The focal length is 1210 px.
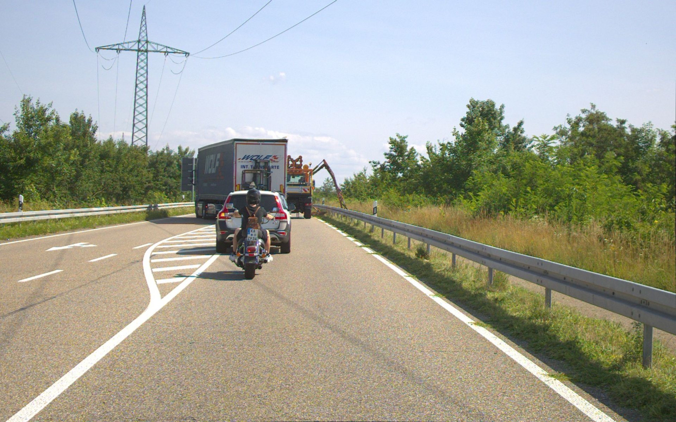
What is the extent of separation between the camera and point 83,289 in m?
18.0

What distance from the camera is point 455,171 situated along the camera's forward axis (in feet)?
254

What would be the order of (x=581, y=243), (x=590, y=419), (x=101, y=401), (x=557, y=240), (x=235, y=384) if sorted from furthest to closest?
(x=557, y=240) → (x=581, y=243) → (x=235, y=384) → (x=101, y=401) → (x=590, y=419)

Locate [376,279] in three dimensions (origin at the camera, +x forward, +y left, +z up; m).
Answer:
(20.64, -0.70, -1.24)

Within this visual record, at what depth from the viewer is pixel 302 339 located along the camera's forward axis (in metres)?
12.3

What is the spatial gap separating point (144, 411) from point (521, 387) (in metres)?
2.98

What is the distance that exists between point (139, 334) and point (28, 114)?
170 feet

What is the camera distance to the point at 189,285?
19.1 metres

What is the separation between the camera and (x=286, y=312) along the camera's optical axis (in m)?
15.0

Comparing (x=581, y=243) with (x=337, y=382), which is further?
(x=581, y=243)

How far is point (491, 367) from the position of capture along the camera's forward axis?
1043 cm

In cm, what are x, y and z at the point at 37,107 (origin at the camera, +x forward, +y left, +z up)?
(6152, 1521, 506)

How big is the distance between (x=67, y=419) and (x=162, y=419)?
639 mm

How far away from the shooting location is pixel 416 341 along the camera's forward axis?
12247 millimetres

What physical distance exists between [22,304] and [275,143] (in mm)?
41090

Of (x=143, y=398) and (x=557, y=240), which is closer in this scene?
(x=143, y=398)

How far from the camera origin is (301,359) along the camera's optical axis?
1089cm

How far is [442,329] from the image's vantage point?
13.4m

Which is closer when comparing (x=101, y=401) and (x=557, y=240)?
(x=101, y=401)

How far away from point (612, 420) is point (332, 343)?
14.4ft

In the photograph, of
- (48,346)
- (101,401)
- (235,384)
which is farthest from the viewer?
(48,346)

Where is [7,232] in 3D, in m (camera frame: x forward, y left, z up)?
(34.74, 9.44, -0.75)

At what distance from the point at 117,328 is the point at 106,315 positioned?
1472 millimetres
